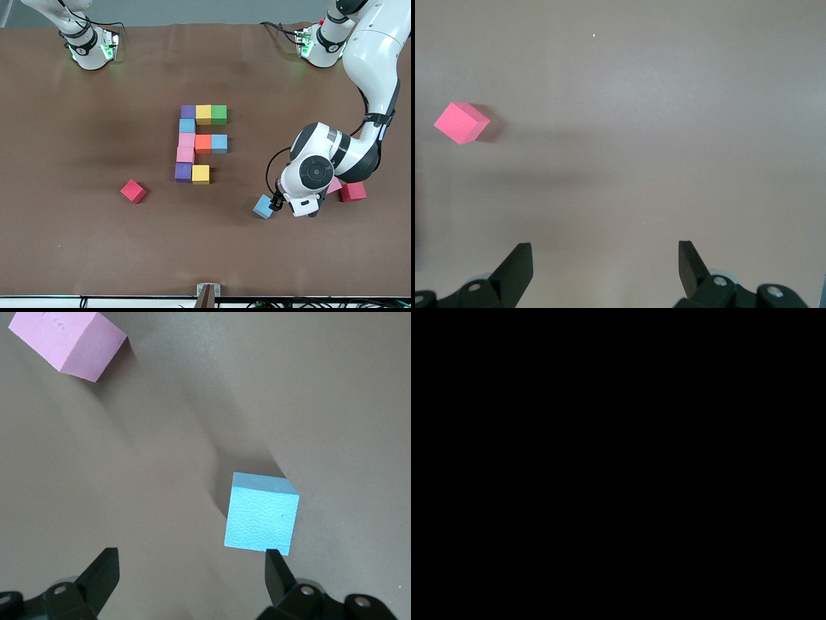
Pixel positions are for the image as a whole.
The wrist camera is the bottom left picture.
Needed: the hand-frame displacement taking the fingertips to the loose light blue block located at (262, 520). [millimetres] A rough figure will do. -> Right: 60 millimetres, up: 10 millimetres and forward: 61 millimetres.
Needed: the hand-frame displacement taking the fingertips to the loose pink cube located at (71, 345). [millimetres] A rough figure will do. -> Left: 109 millimetres, up: 166 millimetres and forward: 67 millimetres.
